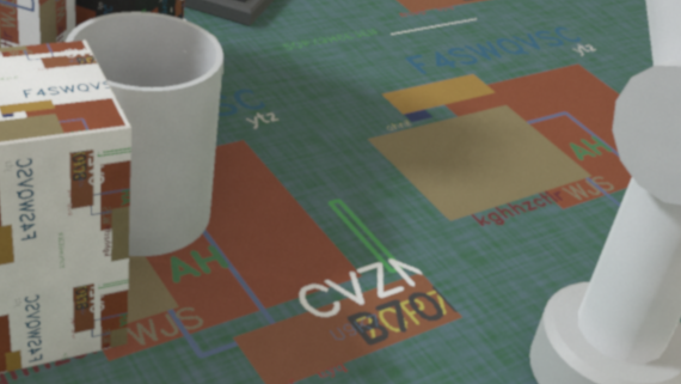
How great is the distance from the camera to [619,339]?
469 millimetres

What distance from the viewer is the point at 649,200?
0.429 meters

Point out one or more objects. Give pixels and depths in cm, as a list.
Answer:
- mug [163,120]: 48.8 cm
- box [20,202]: 40.9 cm

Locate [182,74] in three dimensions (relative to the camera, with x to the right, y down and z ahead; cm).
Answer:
(-8.7, -6.4, 55.1)

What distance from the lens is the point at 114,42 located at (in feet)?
1.757

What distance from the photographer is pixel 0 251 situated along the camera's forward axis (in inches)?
16.54

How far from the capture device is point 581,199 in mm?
639

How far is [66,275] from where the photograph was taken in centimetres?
44.3

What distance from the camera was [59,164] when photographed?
0.406 metres

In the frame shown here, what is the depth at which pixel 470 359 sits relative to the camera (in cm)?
51.1
